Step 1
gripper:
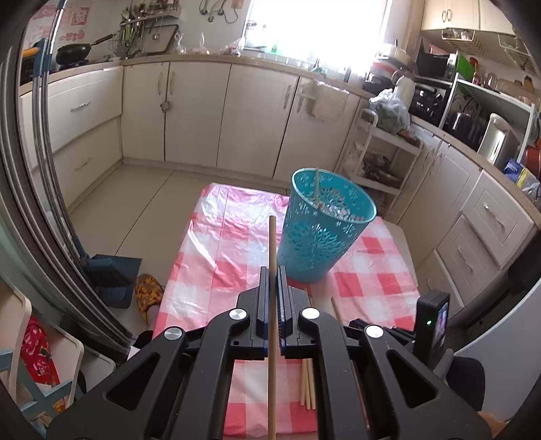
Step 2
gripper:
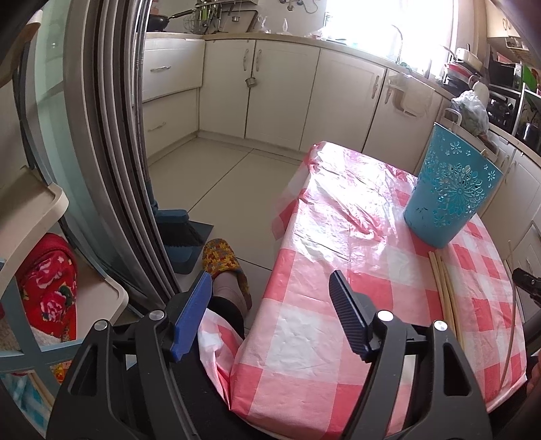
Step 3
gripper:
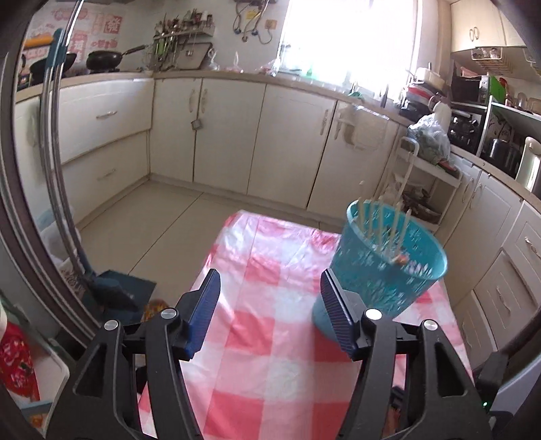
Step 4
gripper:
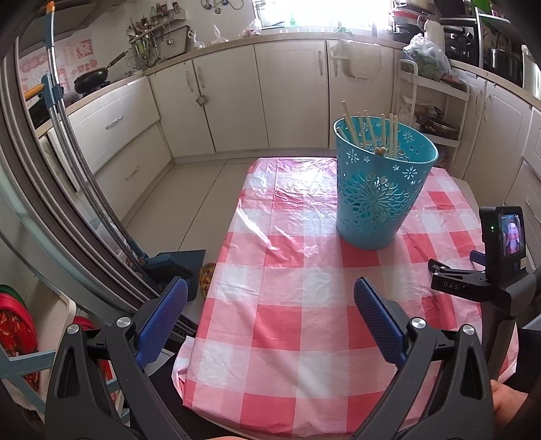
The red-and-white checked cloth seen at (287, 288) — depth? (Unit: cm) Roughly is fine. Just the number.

26

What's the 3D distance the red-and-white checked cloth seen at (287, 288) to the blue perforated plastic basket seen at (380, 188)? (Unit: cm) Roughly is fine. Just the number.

16

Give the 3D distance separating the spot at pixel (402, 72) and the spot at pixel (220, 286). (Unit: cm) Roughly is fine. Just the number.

116

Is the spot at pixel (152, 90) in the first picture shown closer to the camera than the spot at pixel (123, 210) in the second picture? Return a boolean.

false

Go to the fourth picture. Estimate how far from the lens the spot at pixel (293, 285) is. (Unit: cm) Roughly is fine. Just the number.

26

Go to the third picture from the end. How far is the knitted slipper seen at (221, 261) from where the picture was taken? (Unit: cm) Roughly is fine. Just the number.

57

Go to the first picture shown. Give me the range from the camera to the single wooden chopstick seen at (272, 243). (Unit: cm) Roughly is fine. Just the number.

14

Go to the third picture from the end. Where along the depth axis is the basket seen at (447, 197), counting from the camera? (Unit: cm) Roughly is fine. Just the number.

20

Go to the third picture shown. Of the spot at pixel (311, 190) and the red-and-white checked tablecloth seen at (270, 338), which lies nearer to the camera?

red-and-white checked tablecloth seen at (270, 338)

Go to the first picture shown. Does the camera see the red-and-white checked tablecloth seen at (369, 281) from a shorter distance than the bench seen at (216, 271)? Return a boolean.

false

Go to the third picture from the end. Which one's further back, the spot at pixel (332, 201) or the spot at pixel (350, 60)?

spot at pixel (350, 60)

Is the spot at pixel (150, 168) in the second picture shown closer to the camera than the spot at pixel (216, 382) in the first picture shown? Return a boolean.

false

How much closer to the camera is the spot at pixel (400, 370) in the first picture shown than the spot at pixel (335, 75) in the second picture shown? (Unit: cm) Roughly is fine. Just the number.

84

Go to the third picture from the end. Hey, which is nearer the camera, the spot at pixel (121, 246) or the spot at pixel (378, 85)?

spot at pixel (121, 246)

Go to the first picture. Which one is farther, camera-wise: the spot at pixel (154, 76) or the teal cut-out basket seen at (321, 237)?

spot at pixel (154, 76)

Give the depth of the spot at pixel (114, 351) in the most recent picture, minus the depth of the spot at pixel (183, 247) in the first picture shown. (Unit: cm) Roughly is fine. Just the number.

-29

